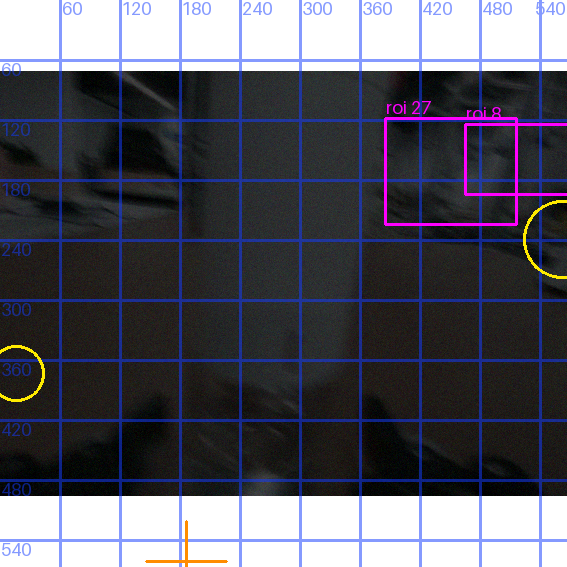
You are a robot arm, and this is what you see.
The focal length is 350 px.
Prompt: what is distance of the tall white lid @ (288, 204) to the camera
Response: roughly 10.2 cm

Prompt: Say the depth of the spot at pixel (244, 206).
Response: roughly 10.4 cm

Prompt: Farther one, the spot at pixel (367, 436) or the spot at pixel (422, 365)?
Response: the spot at pixel (422, 365)

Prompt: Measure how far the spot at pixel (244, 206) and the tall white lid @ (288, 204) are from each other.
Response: roughly 1.4 cm

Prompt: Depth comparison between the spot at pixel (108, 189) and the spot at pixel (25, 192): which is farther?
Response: the spot at pixel (108, 189)

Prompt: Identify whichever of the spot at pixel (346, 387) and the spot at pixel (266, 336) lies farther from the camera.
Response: the spot at pixel (346, 387)

